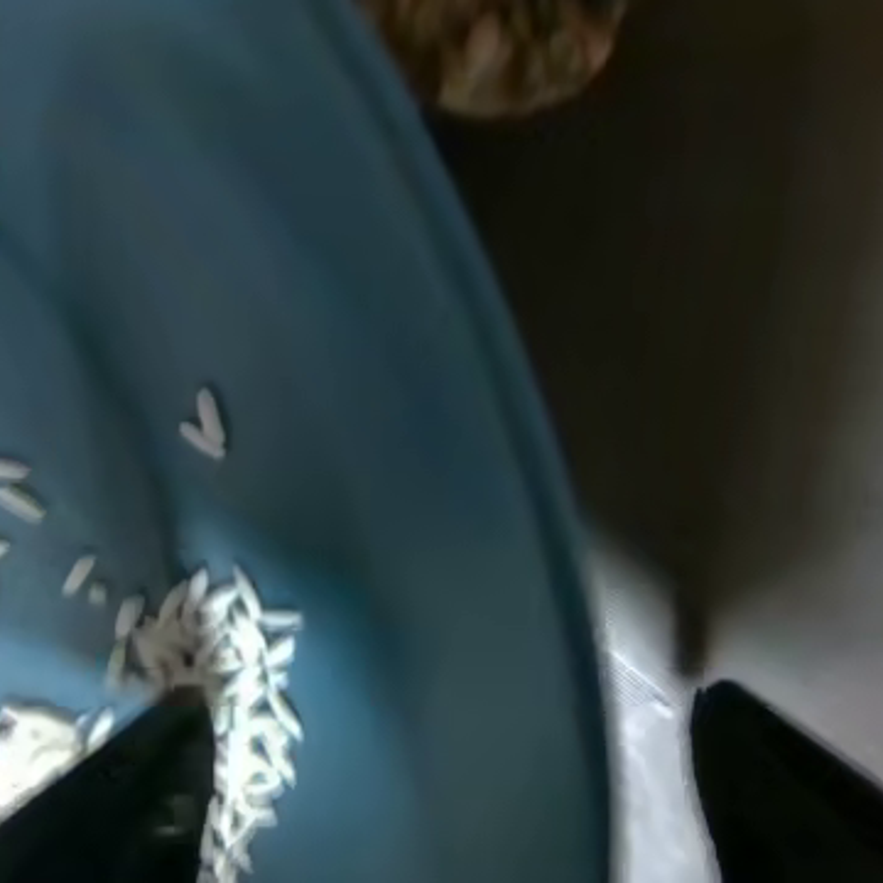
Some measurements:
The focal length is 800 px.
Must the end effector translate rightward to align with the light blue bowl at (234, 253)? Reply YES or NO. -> NO
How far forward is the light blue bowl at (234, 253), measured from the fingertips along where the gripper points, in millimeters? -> 8 mm
